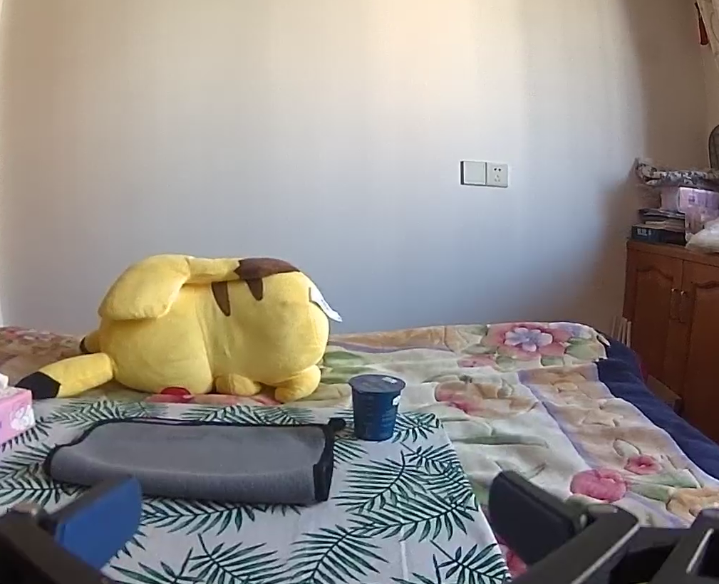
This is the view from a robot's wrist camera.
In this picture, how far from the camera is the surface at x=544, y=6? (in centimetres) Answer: 169.4 cm.
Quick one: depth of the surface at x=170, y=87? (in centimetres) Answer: 173.7 cm.
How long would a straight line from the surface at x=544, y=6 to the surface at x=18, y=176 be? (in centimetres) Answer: 213.1 cm.
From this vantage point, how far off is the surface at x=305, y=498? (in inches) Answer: 17.9 in.
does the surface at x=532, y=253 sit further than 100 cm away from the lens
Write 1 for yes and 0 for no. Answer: 1
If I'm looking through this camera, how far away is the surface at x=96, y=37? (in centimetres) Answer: 169.1 cm.
